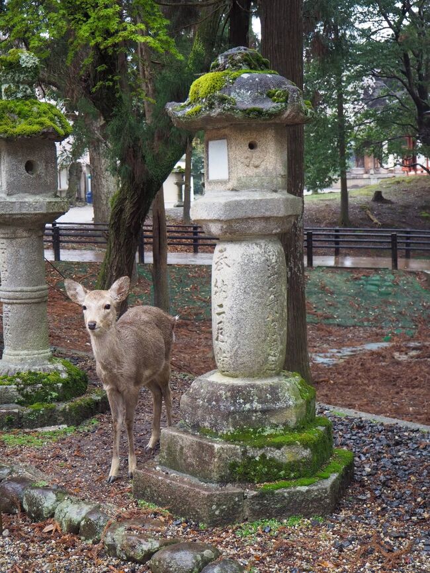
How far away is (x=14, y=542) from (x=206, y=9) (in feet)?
29.8

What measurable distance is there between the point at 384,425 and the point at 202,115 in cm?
365

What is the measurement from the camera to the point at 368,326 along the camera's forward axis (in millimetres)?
15828

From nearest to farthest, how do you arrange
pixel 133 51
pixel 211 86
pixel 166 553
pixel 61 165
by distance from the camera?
pixel 166 553 < pixel 211 86 < pixel 133 51 < pixel 61 165

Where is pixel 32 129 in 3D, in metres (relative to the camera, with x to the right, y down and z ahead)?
(-1.85, -1.60, 7.52)

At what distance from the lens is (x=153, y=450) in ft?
21.8

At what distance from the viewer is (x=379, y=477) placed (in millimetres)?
5785

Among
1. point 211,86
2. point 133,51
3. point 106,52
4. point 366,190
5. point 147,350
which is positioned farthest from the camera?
point 366,190

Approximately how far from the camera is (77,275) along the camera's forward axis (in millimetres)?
17875

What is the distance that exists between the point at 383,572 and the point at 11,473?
306 centimetres

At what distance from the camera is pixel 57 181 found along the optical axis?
8188 millimetres

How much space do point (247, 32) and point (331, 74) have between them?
10.6 m

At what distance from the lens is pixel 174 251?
22.7 m

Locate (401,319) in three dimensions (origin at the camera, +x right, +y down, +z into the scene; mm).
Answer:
(4048, 719, 16062)

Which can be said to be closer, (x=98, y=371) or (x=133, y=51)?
(x=98, y=371)

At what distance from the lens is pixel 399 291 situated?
17.2 m

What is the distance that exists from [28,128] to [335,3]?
10981 mm

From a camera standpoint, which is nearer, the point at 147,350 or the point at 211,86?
the point at 211,86

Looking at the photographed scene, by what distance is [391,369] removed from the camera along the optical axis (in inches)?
483

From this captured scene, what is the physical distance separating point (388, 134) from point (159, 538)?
2223 centimetres

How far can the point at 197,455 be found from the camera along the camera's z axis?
522 cm

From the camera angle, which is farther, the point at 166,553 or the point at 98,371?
the point at 98,371

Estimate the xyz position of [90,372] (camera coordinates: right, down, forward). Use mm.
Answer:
(-1569, 1082, 9297)
